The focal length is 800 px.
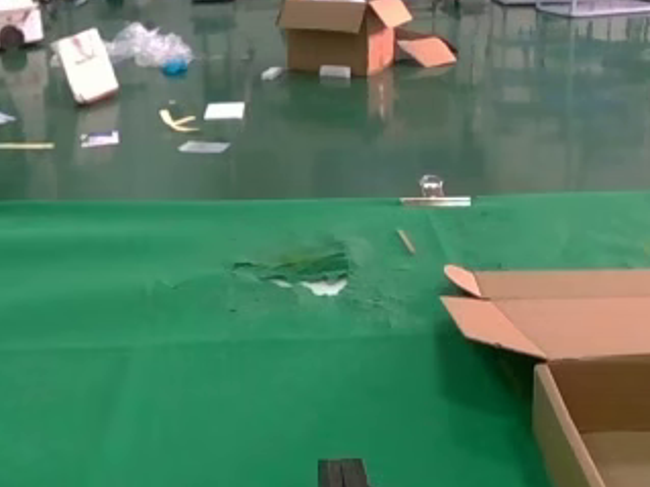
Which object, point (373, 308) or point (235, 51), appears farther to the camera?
point (235, 51)

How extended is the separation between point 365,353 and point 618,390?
6.58 inches

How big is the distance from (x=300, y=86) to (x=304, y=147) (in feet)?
2.748

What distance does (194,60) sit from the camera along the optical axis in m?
4.357

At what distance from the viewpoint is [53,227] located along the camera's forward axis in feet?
2.499

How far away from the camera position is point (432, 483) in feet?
1.443

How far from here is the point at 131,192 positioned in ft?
9.129

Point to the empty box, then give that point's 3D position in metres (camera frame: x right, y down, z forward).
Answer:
[573, 453], at (0.121, 0.102, 0.399)

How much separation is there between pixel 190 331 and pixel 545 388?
0.261 metres

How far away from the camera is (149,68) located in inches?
164.32

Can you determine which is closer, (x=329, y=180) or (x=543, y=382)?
(x=543, y=382)

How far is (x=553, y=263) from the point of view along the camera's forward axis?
0.693m

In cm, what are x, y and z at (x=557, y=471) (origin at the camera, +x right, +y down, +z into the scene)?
(12.2, 11.9, 42.9)

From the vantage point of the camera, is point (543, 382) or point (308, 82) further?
point (308, 82)

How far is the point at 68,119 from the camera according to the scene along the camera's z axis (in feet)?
11.550

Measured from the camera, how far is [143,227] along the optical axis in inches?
29.65

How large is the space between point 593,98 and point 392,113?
0.950m

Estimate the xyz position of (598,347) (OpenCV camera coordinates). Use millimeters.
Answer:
(162, 61, 481)
